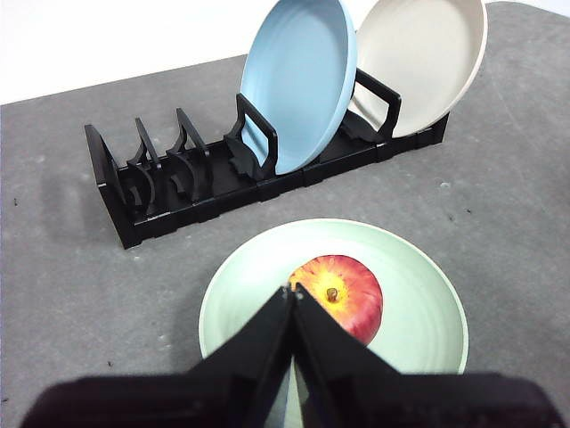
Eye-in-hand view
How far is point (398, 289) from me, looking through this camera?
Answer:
348 millimetres.
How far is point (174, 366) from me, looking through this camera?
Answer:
307 millimetres.
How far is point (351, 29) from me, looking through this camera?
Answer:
368 millimetres.
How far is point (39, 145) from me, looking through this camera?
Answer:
546 millimetres.
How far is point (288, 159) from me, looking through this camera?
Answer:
441 millimetres.
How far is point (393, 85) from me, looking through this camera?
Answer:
518 millimetres.
